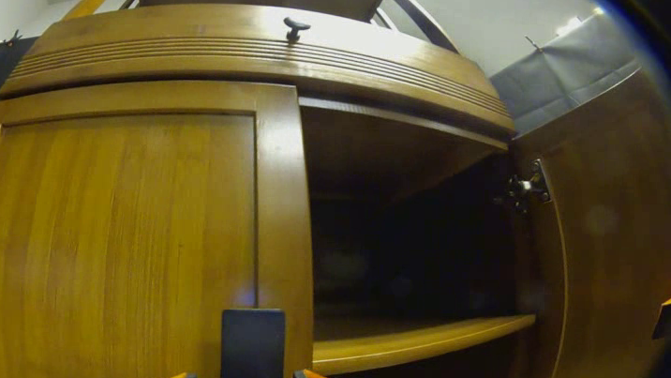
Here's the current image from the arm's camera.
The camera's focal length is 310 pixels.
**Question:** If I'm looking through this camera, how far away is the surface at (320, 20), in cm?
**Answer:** 29.1

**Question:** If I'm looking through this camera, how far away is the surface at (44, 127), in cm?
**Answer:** 14.0

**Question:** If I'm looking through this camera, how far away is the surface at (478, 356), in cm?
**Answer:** 31.7

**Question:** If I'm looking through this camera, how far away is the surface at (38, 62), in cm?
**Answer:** 15.6

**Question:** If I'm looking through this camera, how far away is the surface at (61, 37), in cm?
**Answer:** 17.8

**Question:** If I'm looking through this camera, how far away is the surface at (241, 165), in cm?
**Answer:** 18.7

